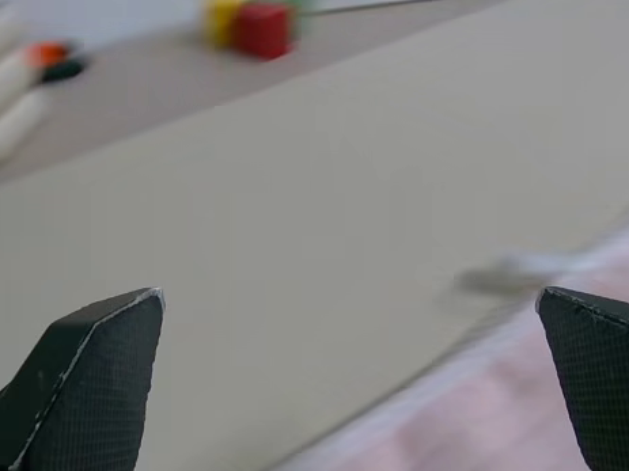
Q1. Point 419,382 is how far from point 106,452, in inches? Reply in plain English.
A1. The distance from point 106,452 to point 419,382 is 5.6 in.

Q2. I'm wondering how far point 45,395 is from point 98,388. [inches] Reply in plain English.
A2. Point 45,395 lies at a distance from point 98,388 of about 0.4 in.

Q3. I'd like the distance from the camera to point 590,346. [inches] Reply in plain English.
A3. The depth of point 590,346 is 3.3 in.

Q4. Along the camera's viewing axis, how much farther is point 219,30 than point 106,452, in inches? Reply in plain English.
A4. How much farther point 219,30 is than point 106,452 from the camera: 16.6 in.

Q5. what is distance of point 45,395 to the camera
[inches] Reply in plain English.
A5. The distance between the lens and point 45,395 is 2.4 in.

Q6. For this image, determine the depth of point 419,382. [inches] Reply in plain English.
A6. From the viewpoint of this photo, point 419,382 is 7.7 in away.

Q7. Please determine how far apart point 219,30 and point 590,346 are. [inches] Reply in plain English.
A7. In the real scene, point 219,30 and point 590,346 are separated by 18.8 in, point to point.

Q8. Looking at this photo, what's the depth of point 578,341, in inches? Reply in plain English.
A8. In camera coordinates, point 578,341 has a depth of 3.5 in.

